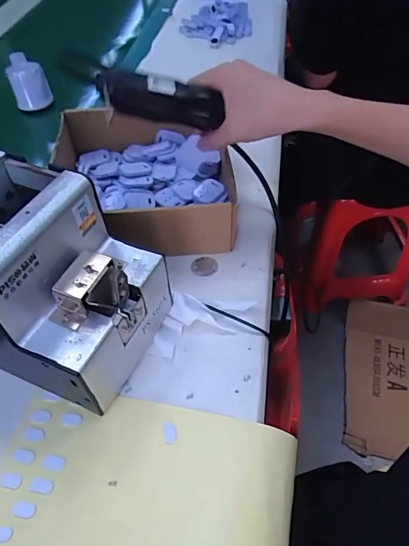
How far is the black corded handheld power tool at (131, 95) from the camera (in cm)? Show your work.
Opposite edges: (57, 65), (225, 111)
Actual size parallel to the image plane ≈ 16.4 cm
Apparent size = √((225 - 57)² + (111 - 65)²) = 174 px
Focal length ≈ 420 px
Distance from the camera = focal length · actual size / apparent size = 420 · 16.4 / 174 = 39.6 cm
